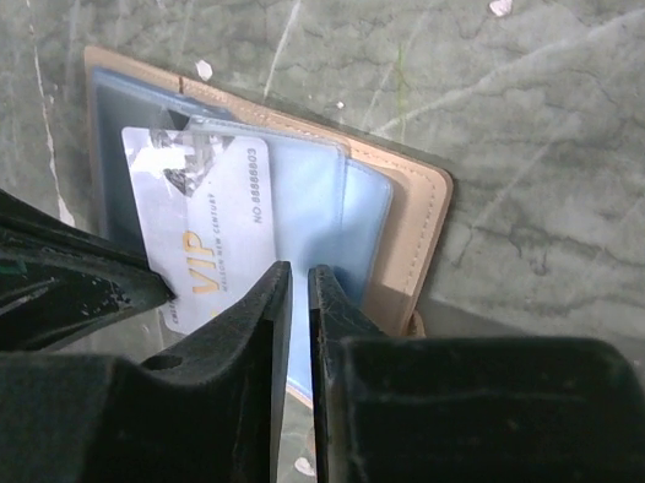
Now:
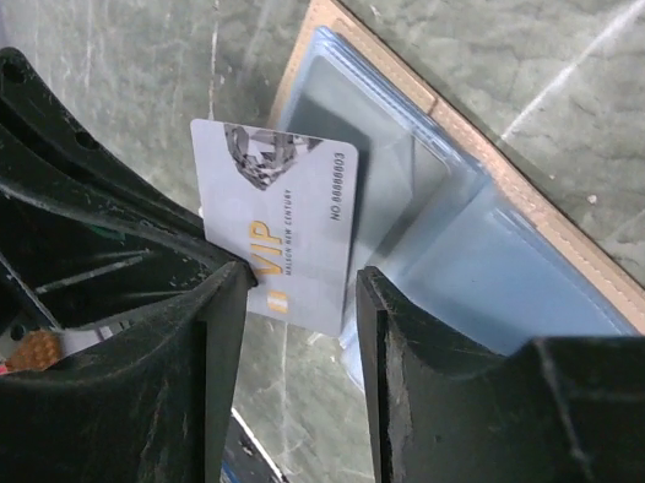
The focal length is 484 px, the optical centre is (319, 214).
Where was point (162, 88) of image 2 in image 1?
[0, 126]
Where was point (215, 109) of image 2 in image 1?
[52, 130]
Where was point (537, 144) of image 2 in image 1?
[294, 72]
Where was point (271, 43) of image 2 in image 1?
[84, 51]
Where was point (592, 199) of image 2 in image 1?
[340, 105]
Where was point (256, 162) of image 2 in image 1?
moved
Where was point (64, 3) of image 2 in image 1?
out of view
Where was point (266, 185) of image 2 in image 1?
moved
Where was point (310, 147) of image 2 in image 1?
moved
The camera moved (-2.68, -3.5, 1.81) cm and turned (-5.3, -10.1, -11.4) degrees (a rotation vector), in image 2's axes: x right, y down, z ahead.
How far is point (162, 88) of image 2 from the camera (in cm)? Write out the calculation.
In image 1: (0, 126)
Lens distortion: small
Without the rotation = (0, 126) rotated by (5.3, 10.1, 11.4) degrees = (129, 39)
Shift in y = 39 − 88 = -49 px
Pixels from centre = 39 − 214 = -175 px
Depth = (focal length × move down − pixels from centre × move ahead) ÷ shift = (484 × (-3.5) − (-175) × 1.81) ÷ (-49) = (-1694 − (-316.75)) ÷ (-49) = -1377.25 ÷ (-49) = 28.1 cm
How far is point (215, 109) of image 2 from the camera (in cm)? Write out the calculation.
In image 1: (52, 130)
Lens distortion: small
Without the rotation = (52, 130) rotated by (5.3, 10.1, 11.4) degrees = (173, 50)
Shift in y = 50 − 109 = -59 px
Pixels from centre = 50 − 214 = -164 px
Depth = (focal length × move down − pixels from centre × move ahead) ÷ shift = (484 × (-3.5) − (-164) × 1.81) ÷ (-59) = (-1694 − (-296.84)) ÷ (-59) = -1397.16 ÷ (-59) = 23.7 cm
